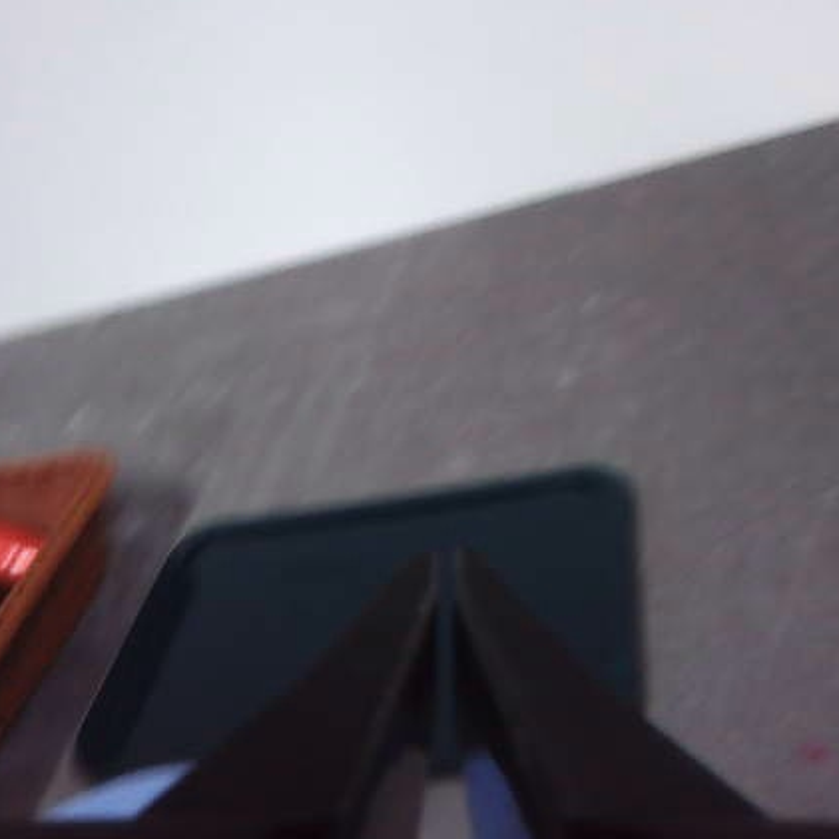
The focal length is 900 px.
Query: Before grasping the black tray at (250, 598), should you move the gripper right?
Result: No
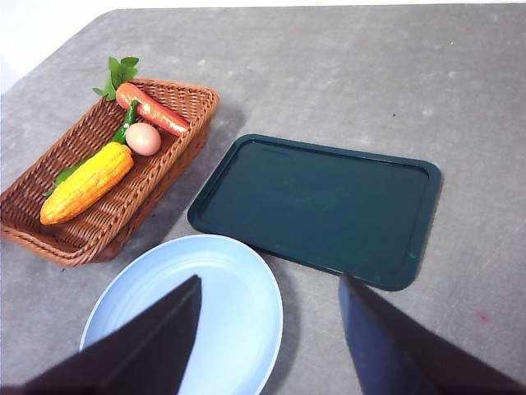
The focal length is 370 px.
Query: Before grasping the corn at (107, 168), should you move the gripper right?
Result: No
